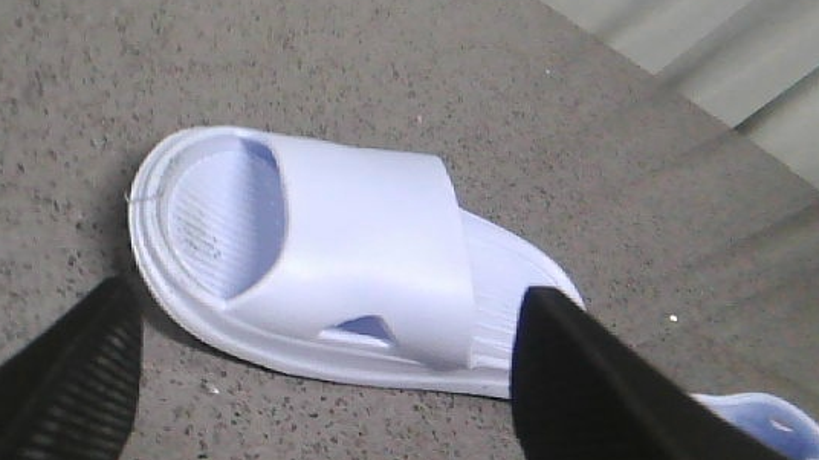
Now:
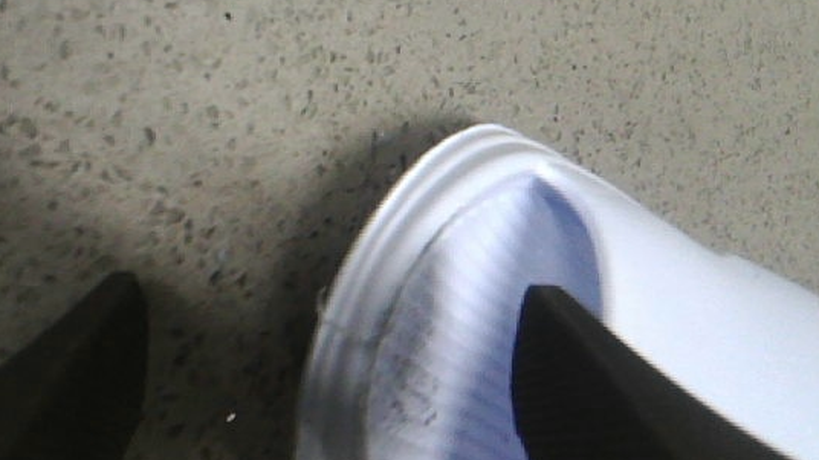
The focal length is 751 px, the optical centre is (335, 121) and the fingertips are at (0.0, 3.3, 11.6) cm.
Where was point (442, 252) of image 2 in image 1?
[198, 177]
